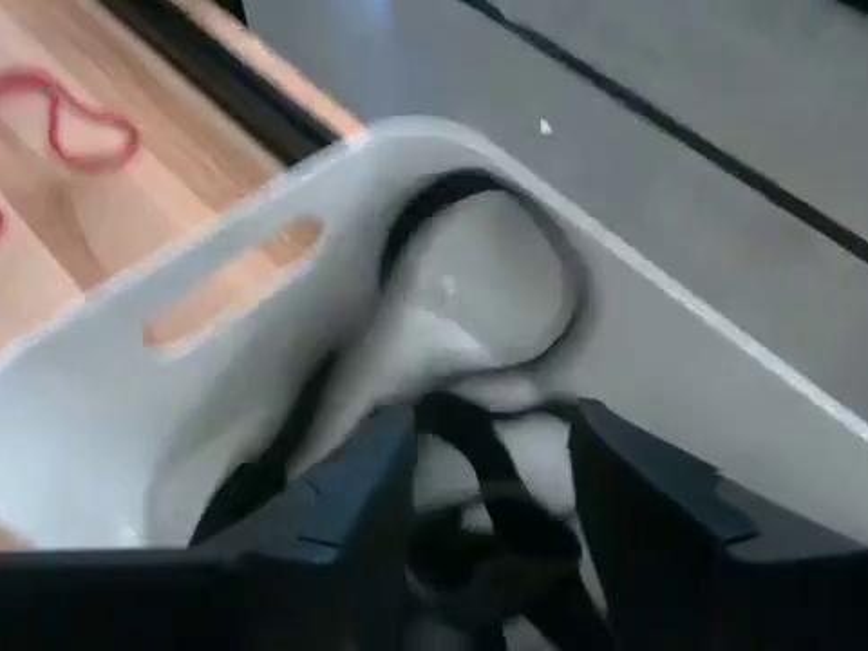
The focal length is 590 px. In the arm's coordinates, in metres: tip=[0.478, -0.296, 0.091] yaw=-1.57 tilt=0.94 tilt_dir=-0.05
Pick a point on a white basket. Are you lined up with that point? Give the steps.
White basket: pixel (103, 427)
Where the gripper would land, going straight down: (465, 523)
Offset right in the image ≈ -0.091 m
Offset up in the image ≈ 0.012 m
Image right, in the arm's axes = (cos(yaw), sin(yaw)) = (cos(-1.57), sin(-1.57)) = (0.001, -1.000)
Image up, in the arm's axes = (-sin(yaw), cos(yaw)) = (1.000, 0.001)
Move = offset right · image right + offset up · image up = -0.091 · (0.001, -1.000) + 0.012 · (1.000, 0.001) = (0.012, 0.091) m
New position = tip + move = (0.478, -0.296) + (0.012, 0.091) = (0.490, -0.205) m
Distance to move = √(0.012² + 0.091²) = 0.092 m
Lined up (within 0.02 m)? 0.092 ≥ 0.02, so no
